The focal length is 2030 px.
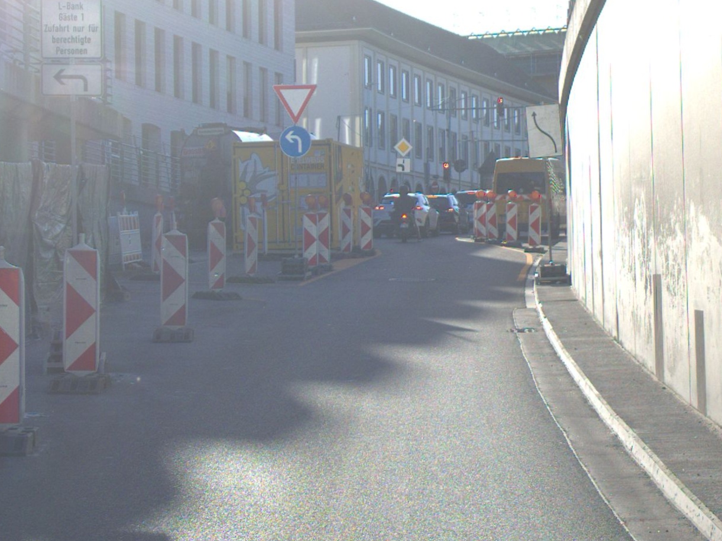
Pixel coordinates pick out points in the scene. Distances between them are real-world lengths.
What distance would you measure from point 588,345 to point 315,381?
12.0 ft

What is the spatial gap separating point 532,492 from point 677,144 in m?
5.24

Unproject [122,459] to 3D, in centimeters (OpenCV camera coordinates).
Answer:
(-150, 118, 1273)

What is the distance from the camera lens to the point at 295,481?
11.8 meters

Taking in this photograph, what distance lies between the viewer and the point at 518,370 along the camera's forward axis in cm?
1902

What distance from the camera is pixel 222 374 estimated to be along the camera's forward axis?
60.5 ft

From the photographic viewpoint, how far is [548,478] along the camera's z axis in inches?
468

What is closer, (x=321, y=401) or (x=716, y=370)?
(x=716, y=370)

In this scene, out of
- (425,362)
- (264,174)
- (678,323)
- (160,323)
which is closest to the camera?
(678,323)

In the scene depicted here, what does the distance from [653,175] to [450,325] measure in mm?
7340

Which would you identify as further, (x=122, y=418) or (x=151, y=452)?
(x=122, y=418)

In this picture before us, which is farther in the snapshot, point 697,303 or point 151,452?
point 697,303

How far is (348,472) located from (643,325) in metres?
7.76

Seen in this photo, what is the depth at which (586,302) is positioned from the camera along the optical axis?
92.1ft

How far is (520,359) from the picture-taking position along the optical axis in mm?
20103

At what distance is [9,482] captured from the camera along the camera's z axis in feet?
37.9

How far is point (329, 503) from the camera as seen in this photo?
10.9 meters

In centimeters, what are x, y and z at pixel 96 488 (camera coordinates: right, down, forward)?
(-148, 121, 1131)

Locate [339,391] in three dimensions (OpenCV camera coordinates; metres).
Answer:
(-0.19, 1.01, 16.96)

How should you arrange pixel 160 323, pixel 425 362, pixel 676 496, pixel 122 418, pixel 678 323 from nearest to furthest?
pixel 676 496
pixel 122 418
pixel 678 323
pixel 425 362
pixel 160 323

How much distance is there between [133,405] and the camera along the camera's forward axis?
15764 mm

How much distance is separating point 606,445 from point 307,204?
115 ft

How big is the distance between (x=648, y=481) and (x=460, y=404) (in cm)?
432
